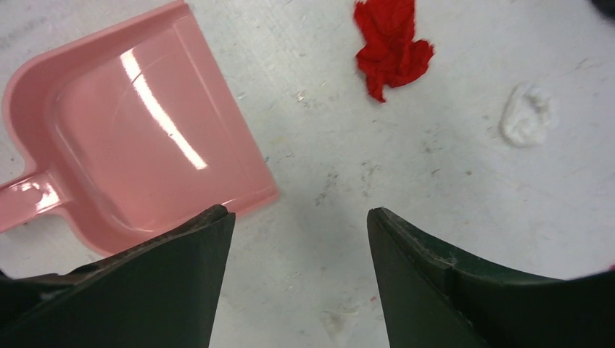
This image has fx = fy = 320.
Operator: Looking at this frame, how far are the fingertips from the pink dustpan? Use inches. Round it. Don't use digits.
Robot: Six inches
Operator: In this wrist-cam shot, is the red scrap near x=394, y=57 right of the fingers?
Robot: Yep
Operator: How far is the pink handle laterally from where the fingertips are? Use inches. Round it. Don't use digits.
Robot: Seven inches left
